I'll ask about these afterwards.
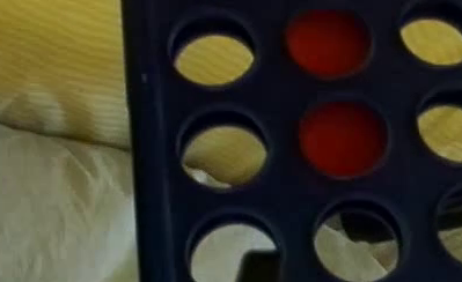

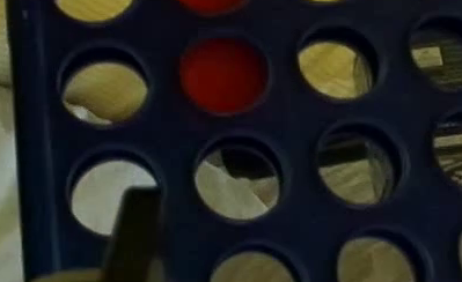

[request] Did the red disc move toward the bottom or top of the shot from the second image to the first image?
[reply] Bottom.
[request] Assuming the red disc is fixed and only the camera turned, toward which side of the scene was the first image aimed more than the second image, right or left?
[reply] Left.
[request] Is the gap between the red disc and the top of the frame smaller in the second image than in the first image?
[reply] Yes.
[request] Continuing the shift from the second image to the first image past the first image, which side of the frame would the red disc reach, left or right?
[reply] Right.
